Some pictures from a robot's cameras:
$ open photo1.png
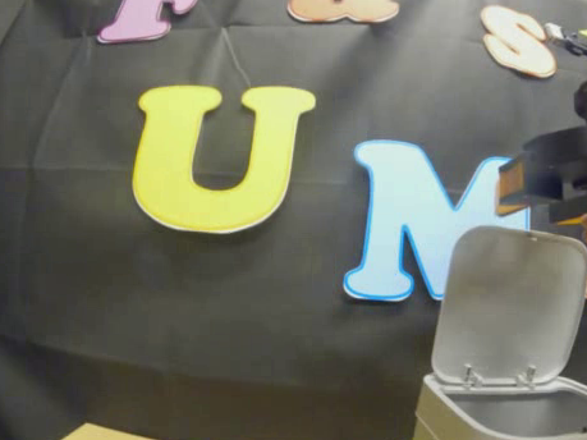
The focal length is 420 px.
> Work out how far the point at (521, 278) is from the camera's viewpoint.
51.8 cm
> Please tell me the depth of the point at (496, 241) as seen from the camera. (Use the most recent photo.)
51.7 cm
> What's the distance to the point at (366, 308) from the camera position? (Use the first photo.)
75.9 cm
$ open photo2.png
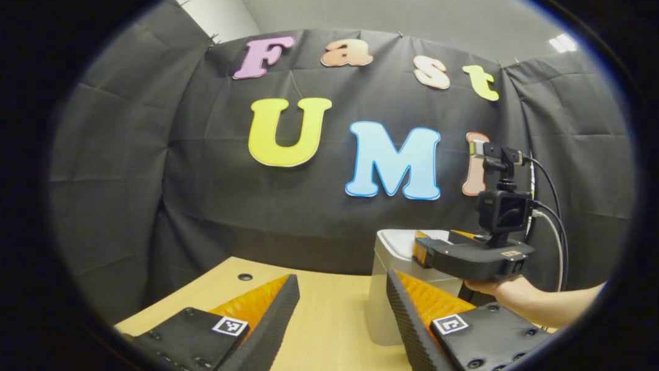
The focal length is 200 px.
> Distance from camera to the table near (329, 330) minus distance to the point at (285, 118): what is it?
-41.5 cm
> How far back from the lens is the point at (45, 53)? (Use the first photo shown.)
90.5 cm
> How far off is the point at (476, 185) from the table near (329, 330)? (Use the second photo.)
88.7 cm
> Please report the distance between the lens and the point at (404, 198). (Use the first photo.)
77.4 cm
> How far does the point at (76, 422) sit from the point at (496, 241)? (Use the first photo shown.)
97.2 cm
